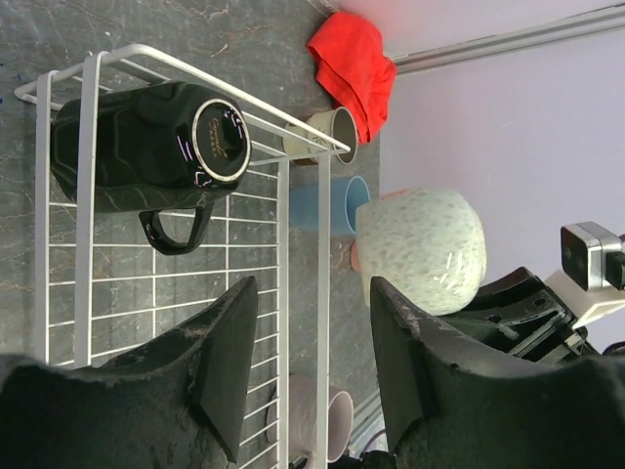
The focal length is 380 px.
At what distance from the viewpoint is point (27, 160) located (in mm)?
270

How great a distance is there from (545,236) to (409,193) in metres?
0.58

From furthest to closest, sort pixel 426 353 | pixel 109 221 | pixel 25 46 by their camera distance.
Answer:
1. pixel 109 221
2. pixel 25 46
3. pixel 426 353

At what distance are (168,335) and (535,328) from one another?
0.27 m

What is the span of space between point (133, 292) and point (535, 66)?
810mm

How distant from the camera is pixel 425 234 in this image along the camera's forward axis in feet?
0.87

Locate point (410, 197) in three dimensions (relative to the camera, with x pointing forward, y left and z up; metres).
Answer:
(0.282, -0.068, 0.027)

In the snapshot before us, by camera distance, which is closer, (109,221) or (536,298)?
(536,298)

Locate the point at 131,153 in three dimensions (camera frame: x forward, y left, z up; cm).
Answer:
(20.9, 10.3, 4.4)

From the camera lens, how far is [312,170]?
1.991 feet

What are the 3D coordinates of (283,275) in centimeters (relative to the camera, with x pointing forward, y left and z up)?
(44.9, 4.1, -4.8)

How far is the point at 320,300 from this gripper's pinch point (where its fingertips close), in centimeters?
27.8

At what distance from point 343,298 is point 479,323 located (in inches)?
17.08

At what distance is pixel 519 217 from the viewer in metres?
0.76

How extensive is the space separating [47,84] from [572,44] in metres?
0.85

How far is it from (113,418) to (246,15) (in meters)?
0.52

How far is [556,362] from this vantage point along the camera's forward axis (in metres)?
0.27

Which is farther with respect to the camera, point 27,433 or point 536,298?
point 536,298

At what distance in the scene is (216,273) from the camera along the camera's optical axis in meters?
0.43

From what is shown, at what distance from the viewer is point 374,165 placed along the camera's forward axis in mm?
832

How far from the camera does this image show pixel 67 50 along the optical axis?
0.957ft

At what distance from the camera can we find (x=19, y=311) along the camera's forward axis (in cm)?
26.5

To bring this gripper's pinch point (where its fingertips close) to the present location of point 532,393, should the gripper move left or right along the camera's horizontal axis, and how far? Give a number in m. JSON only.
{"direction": "right", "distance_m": 0.027}

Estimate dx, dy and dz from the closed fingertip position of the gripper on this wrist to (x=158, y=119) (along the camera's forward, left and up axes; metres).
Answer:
(0.046, 0.080, 0.078)

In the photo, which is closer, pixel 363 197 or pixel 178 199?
pixel 178 199

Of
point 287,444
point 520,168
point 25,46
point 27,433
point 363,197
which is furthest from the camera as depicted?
point 520,168

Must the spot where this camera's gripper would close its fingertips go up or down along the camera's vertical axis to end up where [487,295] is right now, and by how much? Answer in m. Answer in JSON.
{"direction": "down", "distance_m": 0.030}
